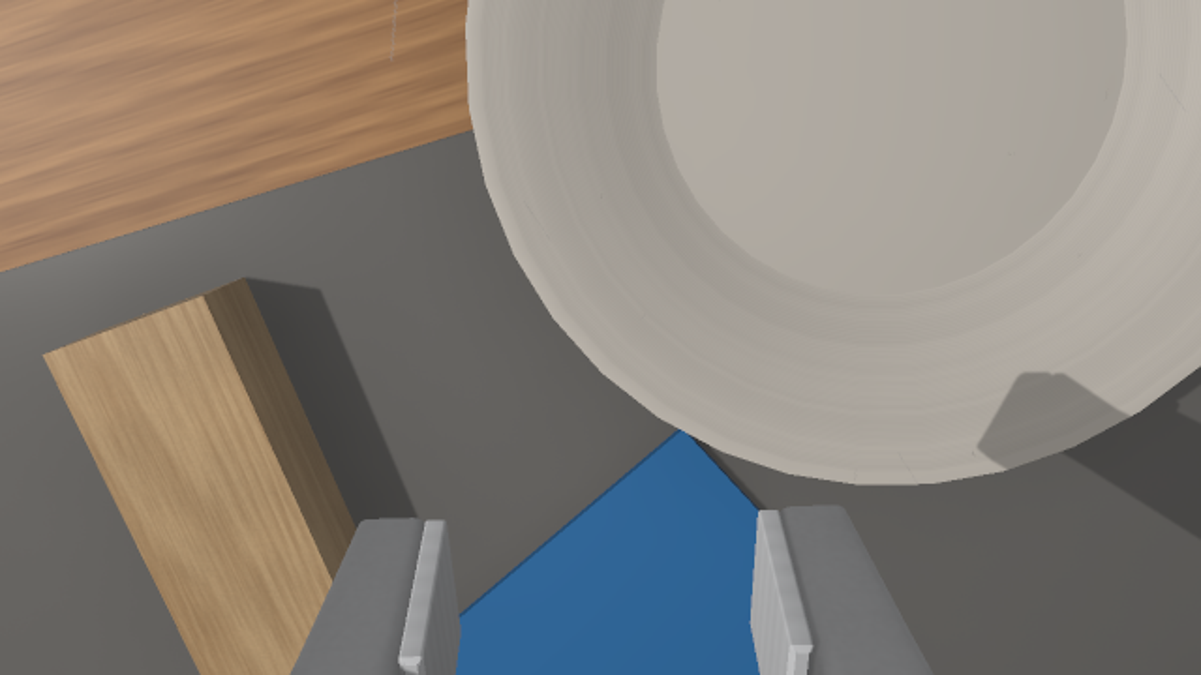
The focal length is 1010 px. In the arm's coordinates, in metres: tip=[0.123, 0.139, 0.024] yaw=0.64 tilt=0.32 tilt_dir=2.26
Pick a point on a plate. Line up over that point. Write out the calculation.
Plate: pixel (856, 216)
Spot straight below the gripper: (607, 332)
Gap right in the image: about 0.058 m
Gap up in the image: about 0.022 m
Image right, in the arm's axes = (cos(yaw), sin(yaw)) = (cos(0.64), sin(0.64)) = (0.802, 0.597)
Image up, in the arm's axes = (-sin(yaw), cos(yaw)) = (-0.597, 0.802)
Move = gap right * image right + gap up * image up = 0.058 * (0.802, 0.597) + 0.022 * (-0.597, 0.802) = (0.033, 0.052) m
New position = tip + move = (0.123, 0.139) + (0.033, 0.052) = (0.156, 0.191) m
Length of the move = sqrt(0.033^2 + 0.052^2) = 0.062 m
Lined up before the move (within 0.02 m)? 0.062 >= 0.02, so no
